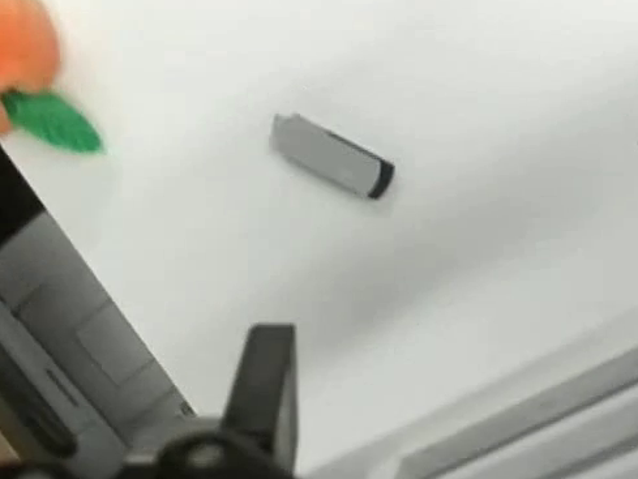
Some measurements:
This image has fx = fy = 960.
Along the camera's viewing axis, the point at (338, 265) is 0.46 m out.
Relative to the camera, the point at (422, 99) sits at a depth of 0.43 m.
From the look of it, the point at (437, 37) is 0.42 m from the camera.
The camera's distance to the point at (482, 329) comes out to 0.45 m.
